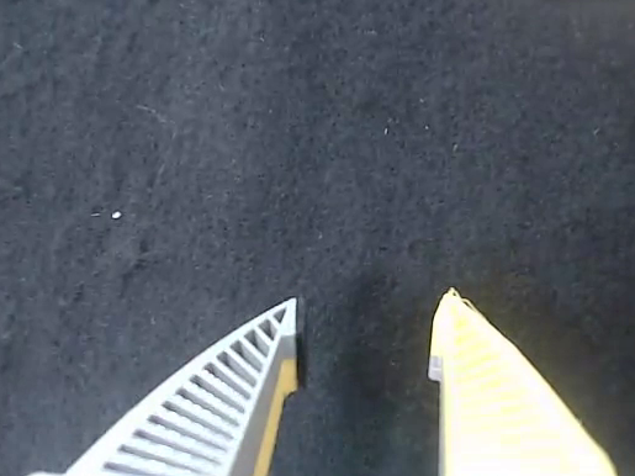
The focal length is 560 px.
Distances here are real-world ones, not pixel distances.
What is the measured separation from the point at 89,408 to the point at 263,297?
0.190 feet

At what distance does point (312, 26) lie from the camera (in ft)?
0.491

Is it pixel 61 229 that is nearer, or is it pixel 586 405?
pixel 586 405

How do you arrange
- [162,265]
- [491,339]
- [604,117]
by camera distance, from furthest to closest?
[162,265], [604,117], [491,339]

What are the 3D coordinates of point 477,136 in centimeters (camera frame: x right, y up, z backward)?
(3.9, 2.5, -13.7)

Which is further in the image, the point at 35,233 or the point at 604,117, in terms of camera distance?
the point at 35,233

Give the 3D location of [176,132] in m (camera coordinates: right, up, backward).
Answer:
(-0.039, 0.029, -0.157)

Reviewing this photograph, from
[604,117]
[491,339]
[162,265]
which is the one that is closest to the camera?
[491,339]

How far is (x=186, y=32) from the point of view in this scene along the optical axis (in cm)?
15.9

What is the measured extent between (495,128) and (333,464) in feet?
0.299

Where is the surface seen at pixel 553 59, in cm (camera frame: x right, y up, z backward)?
(5.7, 4.3, -13.4)

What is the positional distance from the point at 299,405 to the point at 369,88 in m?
0.083

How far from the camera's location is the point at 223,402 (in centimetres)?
9.8

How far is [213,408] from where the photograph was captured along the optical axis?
96mm

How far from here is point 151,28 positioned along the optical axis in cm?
16.2

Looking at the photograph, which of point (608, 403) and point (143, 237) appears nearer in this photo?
point (608, 403)

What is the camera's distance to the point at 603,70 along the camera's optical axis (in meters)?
0.131

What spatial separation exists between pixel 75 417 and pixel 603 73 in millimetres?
162

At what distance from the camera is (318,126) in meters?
0.147

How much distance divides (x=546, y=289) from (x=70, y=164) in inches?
5.26

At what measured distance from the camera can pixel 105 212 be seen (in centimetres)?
16.0

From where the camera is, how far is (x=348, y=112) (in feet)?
0.477

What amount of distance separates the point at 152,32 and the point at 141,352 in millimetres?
90
